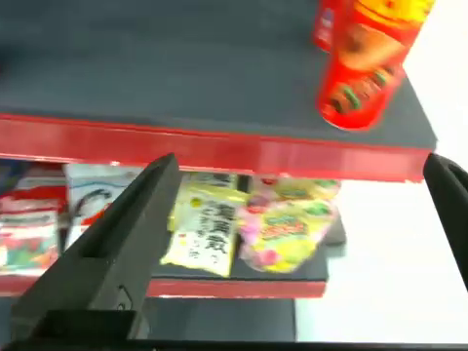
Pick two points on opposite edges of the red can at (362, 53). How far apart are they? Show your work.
Real span ≈ 6.1 cm
Edges: (333, 42), (403, 70)
Apparent span = √((403 − 333)² + (70 − 42)²) = 75 px
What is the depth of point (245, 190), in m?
0.739
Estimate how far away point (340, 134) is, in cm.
30.4
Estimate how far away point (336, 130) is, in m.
0.306
